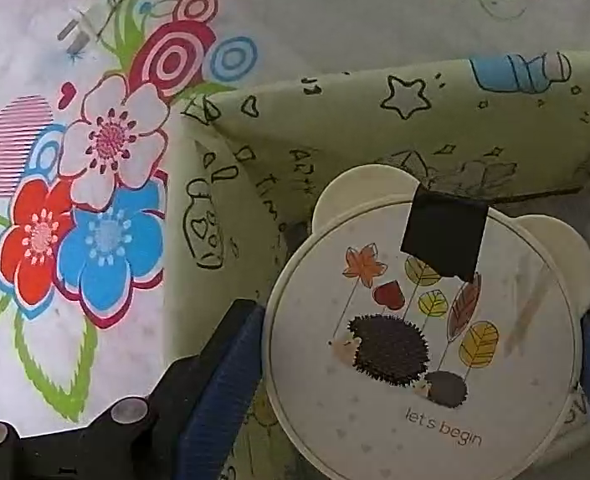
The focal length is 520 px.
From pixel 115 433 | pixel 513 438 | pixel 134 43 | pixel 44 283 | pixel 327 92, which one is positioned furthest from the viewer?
pixel 134 43

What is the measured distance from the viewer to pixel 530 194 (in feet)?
0.622

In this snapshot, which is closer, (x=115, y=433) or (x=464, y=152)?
(x=115, y=433)

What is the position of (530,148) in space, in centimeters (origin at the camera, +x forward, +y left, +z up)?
(15.4, -7.6, 2.9)

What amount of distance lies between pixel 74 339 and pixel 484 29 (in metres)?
0.264

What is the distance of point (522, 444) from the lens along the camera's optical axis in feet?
0.346

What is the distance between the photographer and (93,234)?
10.00 inches

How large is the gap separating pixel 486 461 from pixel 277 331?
58 millimetres

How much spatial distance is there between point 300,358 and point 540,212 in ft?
0.431

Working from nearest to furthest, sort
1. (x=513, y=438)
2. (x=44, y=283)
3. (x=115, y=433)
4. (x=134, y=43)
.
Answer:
(x=115, y=433)
(x=513, y=438)
(x=44, y=283)
(x=134, y=43)

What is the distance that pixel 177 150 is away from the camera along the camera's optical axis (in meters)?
0.139

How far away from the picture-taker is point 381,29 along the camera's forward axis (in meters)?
0.248

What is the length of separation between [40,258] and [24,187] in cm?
4.6

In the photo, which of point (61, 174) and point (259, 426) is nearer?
point (259, 426)

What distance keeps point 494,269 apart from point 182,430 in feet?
0.249

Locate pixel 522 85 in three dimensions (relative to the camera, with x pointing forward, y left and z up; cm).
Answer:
(12.4, -6.0, 4.1)

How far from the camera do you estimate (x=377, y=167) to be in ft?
0.402

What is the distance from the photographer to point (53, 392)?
0.239m

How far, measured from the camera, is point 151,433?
0.265ft

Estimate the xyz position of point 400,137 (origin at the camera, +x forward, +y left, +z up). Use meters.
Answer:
(0.145, -0.030, 0.030)

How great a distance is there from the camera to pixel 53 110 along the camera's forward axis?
0.283 metres

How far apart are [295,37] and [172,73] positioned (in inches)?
2.80

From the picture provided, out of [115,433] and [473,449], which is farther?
[473,449]
